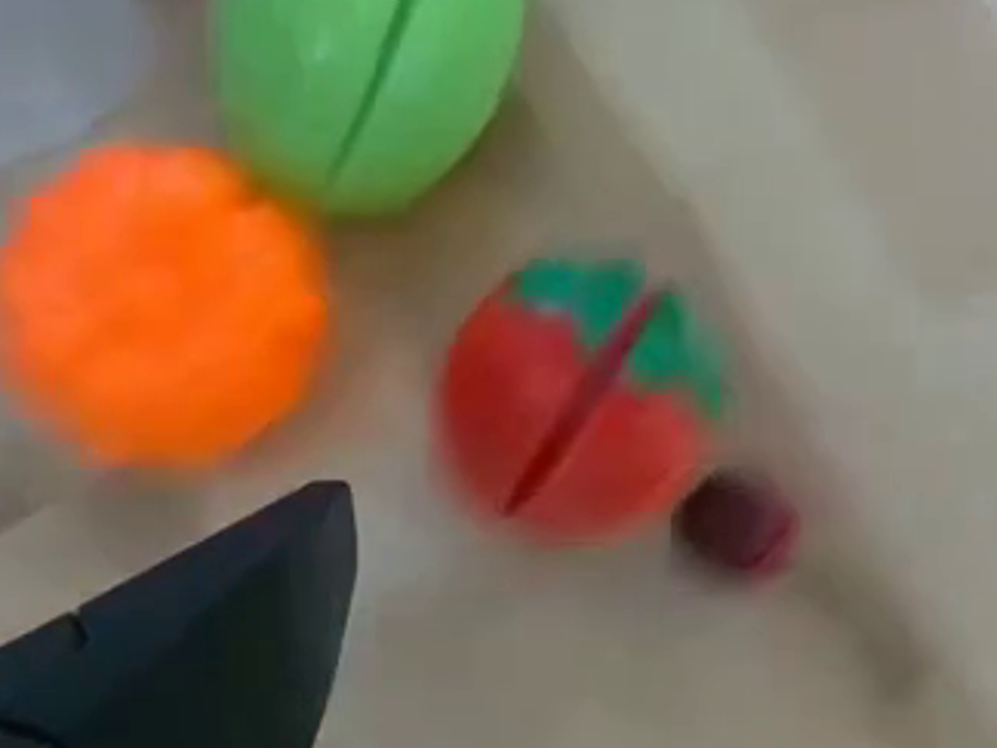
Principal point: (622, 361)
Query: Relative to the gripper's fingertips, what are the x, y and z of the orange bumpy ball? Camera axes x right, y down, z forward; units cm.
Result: [-7.9, -3.1, 4.0]
